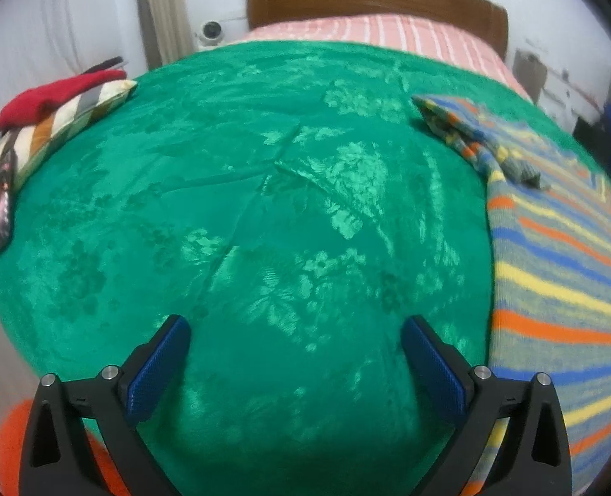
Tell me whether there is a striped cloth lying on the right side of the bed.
Yes, a striped cloth is lying on the right side of the bed.
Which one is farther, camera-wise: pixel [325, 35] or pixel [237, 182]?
pixel [325, 35]
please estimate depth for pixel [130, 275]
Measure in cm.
11.8 cm
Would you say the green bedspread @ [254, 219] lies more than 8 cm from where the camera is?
yep
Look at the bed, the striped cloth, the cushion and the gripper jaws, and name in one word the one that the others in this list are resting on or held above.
Bed
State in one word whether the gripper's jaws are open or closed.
Open
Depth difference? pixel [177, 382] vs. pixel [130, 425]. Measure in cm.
4.5 cm
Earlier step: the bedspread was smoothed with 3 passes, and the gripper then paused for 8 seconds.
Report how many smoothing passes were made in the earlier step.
The bedspread was smoothed with 3 passes.
